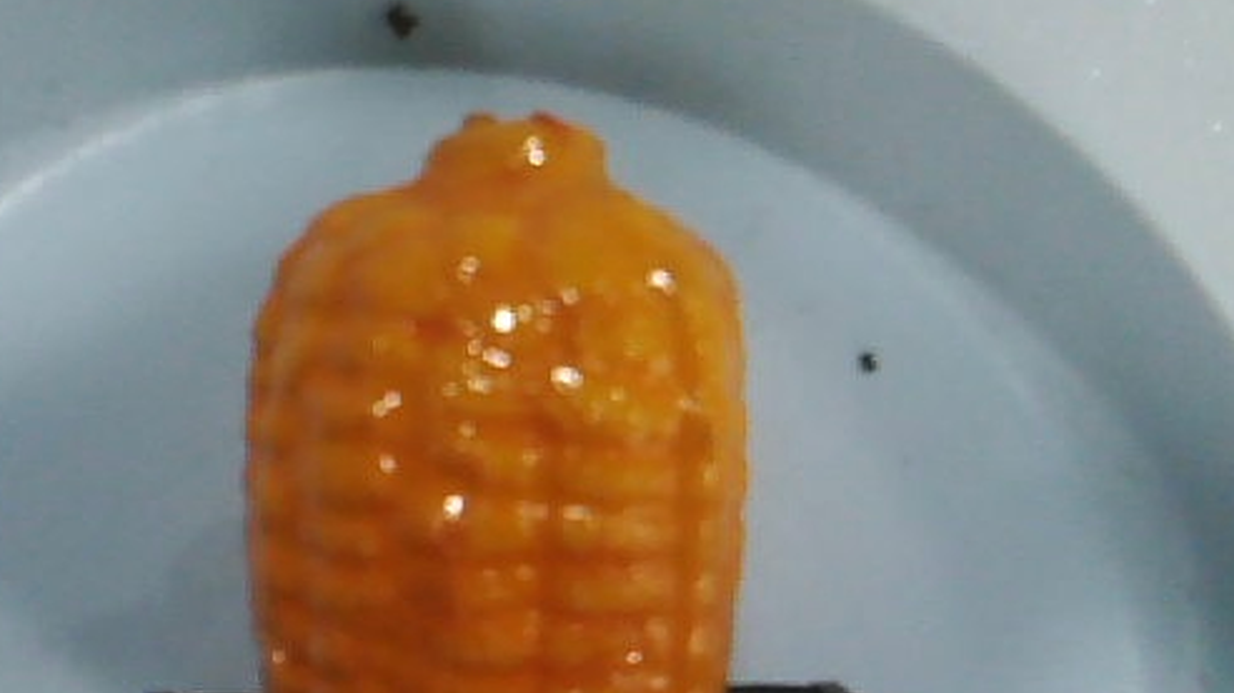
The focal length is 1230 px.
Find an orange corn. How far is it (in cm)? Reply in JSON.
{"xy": [496, 406], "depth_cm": 8.6}
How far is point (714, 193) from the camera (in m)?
0.129
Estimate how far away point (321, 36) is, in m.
0.121
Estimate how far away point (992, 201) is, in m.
0.126
